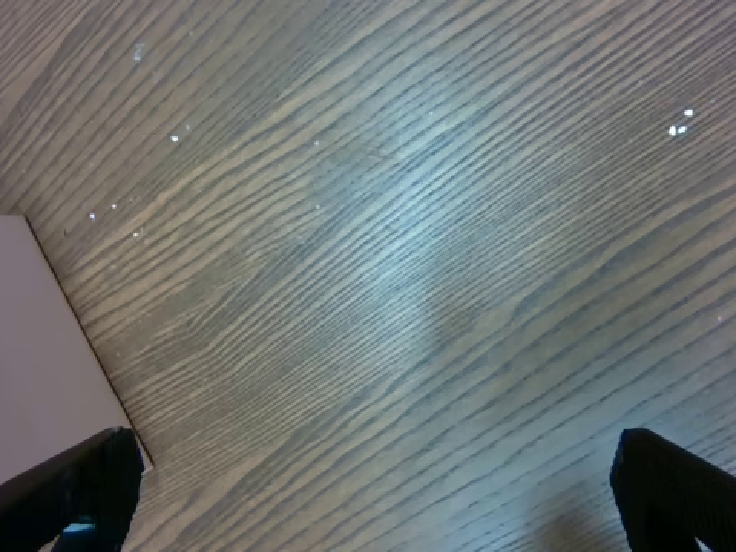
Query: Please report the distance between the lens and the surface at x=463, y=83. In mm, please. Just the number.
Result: 252
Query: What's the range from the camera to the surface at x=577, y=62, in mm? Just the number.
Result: 238
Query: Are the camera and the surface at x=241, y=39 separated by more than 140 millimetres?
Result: yes
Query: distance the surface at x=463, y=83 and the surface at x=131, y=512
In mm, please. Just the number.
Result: 233
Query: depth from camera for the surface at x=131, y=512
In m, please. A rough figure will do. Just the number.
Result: 0.09
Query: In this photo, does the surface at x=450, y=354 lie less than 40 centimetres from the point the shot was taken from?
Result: yes
